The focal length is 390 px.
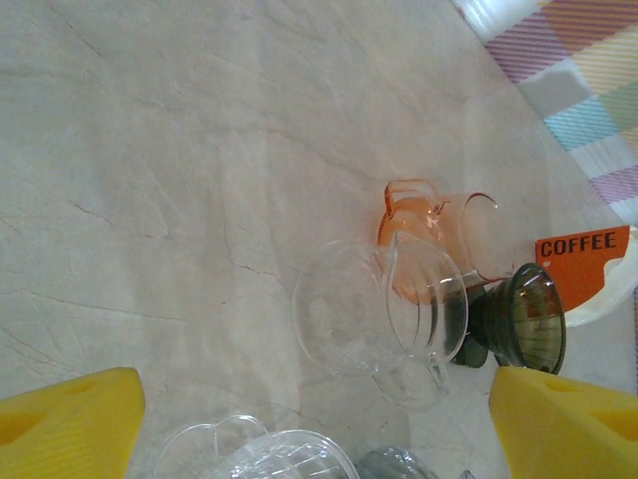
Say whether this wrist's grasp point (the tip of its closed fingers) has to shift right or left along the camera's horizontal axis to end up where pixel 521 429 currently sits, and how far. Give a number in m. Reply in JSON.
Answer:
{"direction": "right", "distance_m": 0.043}

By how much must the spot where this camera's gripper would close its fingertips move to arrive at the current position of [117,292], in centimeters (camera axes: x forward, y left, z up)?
(13.6, 11.6, 0.5)

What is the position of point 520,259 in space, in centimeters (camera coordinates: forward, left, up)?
(51.7, -27.6, -2.5)

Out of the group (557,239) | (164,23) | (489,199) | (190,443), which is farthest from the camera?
(557,239)

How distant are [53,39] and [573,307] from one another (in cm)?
57.5

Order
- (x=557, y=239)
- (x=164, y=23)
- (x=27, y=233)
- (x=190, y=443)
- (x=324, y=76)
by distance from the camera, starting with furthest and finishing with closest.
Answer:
(x=557, y=239), (x=324, y=76), (x=164, y=23), (x=190, y=443), (x=27, y=233)

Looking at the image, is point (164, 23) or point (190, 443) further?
point (164, 23)

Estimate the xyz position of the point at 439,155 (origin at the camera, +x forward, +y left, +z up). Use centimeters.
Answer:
(44.8, -14.5, 9.8)

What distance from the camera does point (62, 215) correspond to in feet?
0.720

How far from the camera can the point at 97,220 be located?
0.230 m

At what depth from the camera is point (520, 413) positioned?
82mm

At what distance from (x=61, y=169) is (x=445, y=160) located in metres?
0.382

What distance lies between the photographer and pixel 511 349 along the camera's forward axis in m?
0.327

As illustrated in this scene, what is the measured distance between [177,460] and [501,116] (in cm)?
57.3

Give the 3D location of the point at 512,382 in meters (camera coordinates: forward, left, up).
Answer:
(0.084, -0.043, -0.031)

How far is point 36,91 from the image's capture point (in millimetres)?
223

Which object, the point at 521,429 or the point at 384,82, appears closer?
the point at 521,429

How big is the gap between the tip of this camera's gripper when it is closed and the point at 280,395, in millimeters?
203

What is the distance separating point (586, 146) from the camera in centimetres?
66.6

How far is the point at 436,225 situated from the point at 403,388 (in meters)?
0.151

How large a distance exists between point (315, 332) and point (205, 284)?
0.315 feet

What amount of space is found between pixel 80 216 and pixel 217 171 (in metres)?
0.094

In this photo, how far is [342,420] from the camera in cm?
30.7

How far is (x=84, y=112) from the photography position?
0.236 meters

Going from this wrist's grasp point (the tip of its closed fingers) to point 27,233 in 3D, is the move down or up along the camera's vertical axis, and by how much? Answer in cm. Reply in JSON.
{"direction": "up", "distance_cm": 3.9}

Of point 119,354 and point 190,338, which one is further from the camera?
point 190,338

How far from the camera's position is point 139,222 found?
0.243 metres
